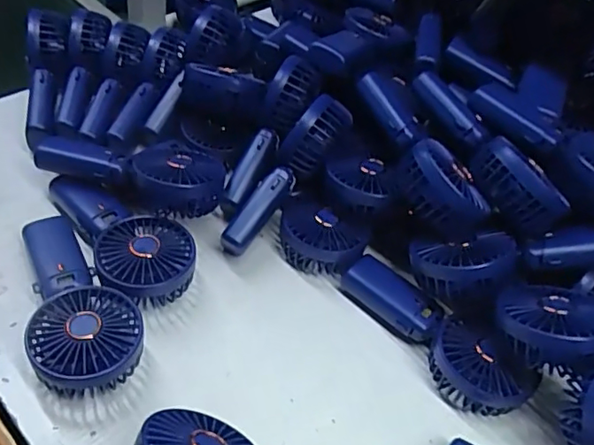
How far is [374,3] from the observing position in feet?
2.358

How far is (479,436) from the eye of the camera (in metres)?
0.488

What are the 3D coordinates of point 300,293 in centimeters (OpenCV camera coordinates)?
(0.3, 6.9, 55.5)

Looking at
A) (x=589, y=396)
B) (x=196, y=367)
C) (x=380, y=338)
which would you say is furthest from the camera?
(x=380, y=338)

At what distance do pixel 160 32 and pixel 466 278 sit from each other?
44.4 centimetres

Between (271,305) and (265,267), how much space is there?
0.153ft

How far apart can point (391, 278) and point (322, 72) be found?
23.2 cm

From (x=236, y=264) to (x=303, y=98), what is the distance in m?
0.186

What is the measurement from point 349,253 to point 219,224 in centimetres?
14.1

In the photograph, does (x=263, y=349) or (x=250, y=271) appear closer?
(x=263, y=349)

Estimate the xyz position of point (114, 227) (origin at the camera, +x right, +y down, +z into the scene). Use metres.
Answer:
(-0.167, 0.005, 0.510)

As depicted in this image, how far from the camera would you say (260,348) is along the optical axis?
505 mm

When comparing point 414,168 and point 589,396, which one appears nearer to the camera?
point 589,396

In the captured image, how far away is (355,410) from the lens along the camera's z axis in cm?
48.0

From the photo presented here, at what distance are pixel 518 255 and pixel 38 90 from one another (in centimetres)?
52.2

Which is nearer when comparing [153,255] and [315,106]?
[153,255]

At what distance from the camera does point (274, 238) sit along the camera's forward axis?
1.944ft

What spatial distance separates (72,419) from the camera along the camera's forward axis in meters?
0.425

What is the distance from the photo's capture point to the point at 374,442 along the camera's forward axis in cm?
46.3

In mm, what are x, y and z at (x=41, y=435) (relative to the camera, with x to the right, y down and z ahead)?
(-193, 161, 414)

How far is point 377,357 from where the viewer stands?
521mm

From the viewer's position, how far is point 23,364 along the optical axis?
44.3 centimetres

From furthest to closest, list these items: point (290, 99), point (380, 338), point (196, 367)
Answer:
point (290, 99) → point (380, 338) → point (196, 367)
